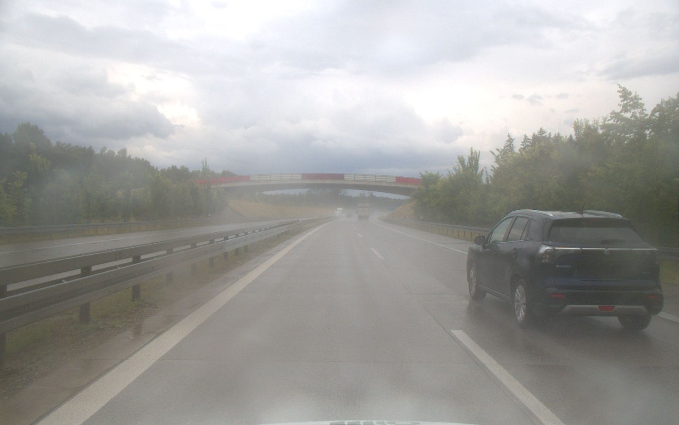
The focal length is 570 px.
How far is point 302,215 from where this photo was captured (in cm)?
5110

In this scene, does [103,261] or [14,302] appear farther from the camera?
[103,261]

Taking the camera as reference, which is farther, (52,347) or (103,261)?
(103,261)

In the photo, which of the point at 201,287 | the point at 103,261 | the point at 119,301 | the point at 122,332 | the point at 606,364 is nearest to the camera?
the point at 606,364

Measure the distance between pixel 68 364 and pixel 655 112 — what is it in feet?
69.8

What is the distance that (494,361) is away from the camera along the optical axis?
601 cm

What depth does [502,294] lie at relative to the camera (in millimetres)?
8733

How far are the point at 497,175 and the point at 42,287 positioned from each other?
38.6 m

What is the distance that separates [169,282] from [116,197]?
130 feet

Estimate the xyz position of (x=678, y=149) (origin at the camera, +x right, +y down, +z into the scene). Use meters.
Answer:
(11.27, -1.93, 19.30)

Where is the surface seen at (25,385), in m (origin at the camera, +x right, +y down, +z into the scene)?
(-2.84, 1.50, 5.08)

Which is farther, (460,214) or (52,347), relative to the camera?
(460,214)

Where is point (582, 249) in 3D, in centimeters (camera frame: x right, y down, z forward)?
(238, 39, 572)

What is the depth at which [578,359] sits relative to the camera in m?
5.66

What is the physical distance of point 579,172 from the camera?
28325mm

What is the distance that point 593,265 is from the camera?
5843mm

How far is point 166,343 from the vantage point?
6612mm

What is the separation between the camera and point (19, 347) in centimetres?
619

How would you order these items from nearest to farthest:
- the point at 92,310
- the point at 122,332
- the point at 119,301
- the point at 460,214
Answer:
the point at 122,332, the point at 92,310, the point at 119,301, the point at 460,214

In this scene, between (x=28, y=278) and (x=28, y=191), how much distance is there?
1340 inches

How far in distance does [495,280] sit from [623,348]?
12.0ft

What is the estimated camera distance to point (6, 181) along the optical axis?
3269 centimetres

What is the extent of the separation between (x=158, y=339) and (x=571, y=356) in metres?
4.67
